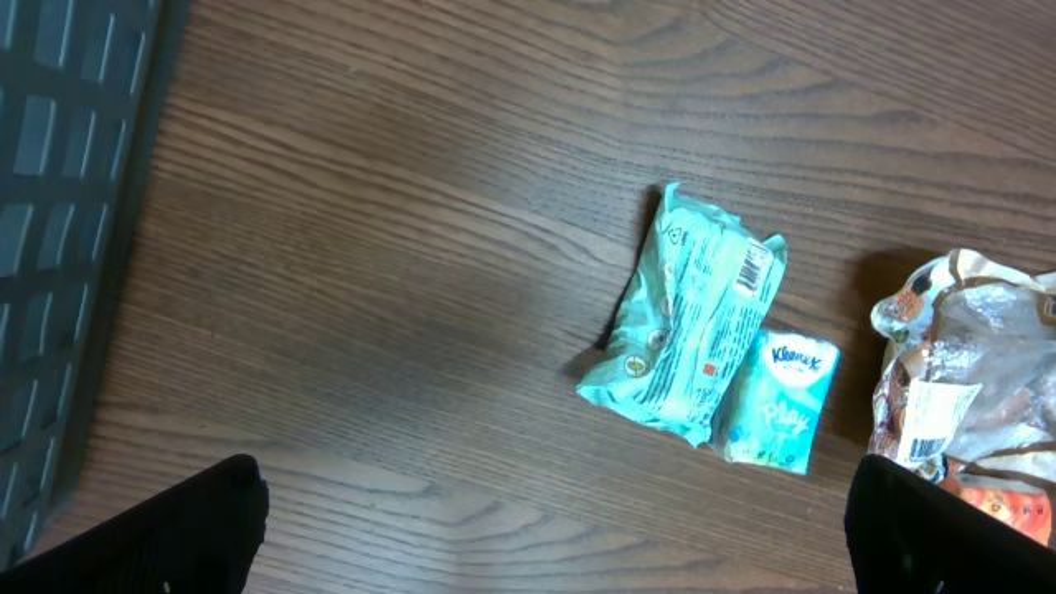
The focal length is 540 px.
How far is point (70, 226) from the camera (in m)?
0.206
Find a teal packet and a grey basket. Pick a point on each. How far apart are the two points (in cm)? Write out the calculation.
Teal packet: at (702, 289), depth ≈ 27.4 cm
Grey basket: at (86, 48), depth ≈ 18.7 cm
Gap in the image plane ≈ 25.8 cm
Depth gap = 27.4 - 18.7 = 8.7 cm
Distance = √(gap in the image plane² + depth gap²) = √(25.8² + 8.7²) = 27.2 cm
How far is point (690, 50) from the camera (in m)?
0.284
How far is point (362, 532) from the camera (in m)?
0.307
